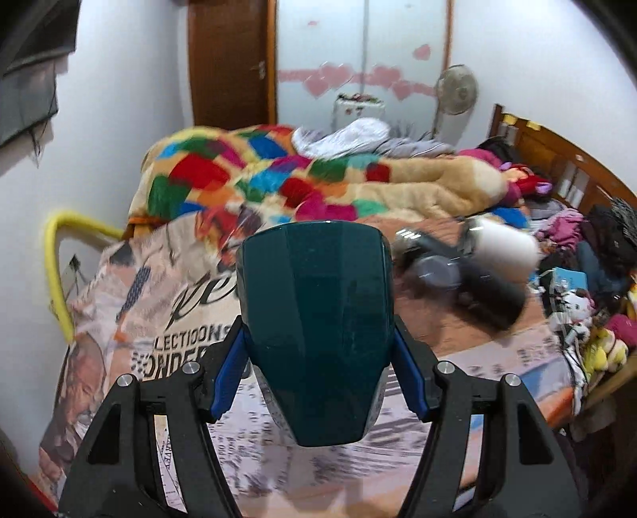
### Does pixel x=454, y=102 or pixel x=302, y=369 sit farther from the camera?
pixel x=454, y=102

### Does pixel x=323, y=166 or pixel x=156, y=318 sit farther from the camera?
pixel x=323, y=166

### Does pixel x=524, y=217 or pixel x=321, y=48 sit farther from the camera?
pixel x=321, y=48

